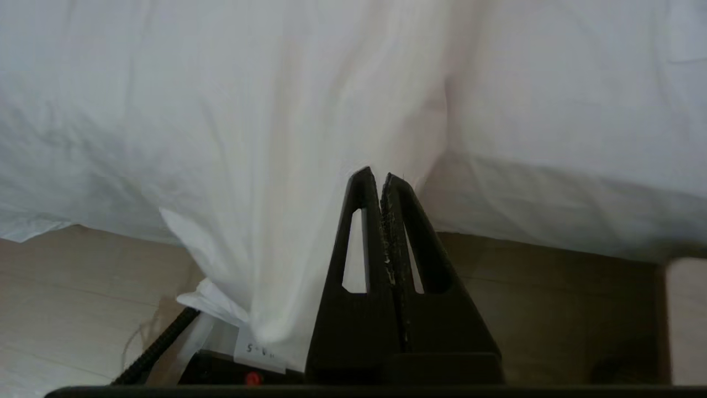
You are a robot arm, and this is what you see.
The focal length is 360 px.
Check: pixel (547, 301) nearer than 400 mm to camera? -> No
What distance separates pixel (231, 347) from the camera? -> 657 mm
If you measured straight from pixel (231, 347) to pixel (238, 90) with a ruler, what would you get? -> 510 mm
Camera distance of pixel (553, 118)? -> 313 mm
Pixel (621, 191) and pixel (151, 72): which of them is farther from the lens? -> Pixel (151, 72)
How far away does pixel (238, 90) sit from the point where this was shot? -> 333 mm
